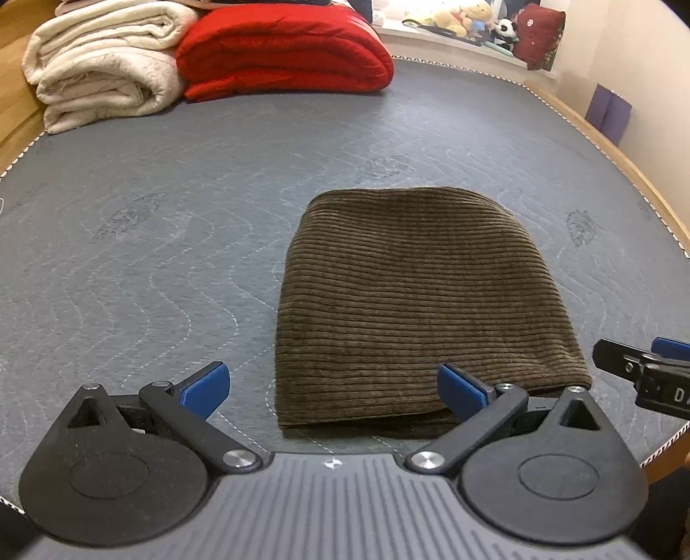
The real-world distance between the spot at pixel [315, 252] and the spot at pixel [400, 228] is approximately 9.2 centimetres.
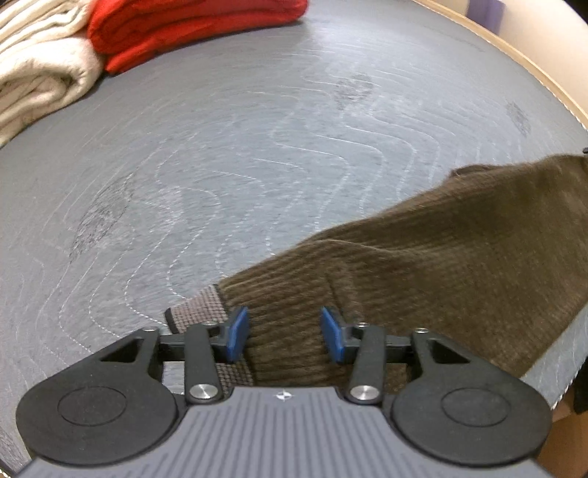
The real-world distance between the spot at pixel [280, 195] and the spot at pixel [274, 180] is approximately 2.2 centimetres.
